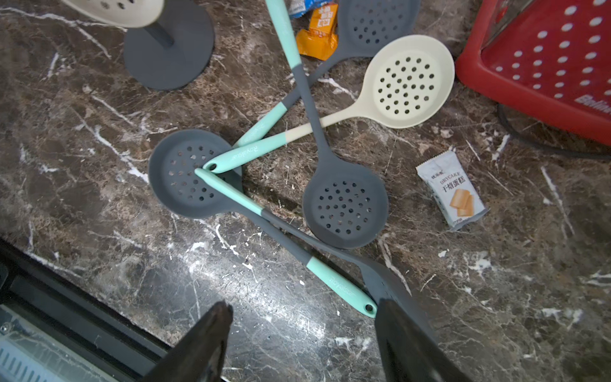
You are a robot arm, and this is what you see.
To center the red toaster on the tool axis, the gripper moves 244 mm right and 99 mm up.
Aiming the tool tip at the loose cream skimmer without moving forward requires 133 mm right and 82 mm up.
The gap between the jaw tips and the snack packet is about 253 mm.
